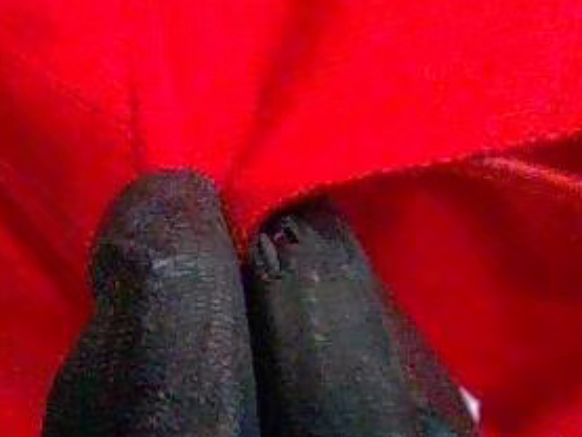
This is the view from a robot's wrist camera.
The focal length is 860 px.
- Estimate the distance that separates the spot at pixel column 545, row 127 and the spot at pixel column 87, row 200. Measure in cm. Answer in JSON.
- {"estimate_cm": 5.5}
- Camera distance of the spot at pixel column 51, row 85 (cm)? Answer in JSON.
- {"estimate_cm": 10.3}
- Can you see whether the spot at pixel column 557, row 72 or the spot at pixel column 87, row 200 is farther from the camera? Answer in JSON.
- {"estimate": "spot at pixel column 87, row 200"}
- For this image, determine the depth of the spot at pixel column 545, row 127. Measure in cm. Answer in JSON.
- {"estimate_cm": 8.1}
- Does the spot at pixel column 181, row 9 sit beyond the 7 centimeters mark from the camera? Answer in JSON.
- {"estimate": true}
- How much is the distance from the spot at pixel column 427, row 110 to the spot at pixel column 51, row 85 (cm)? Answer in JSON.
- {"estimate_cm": 4.7}
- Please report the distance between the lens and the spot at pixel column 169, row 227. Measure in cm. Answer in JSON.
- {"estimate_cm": 7.4}
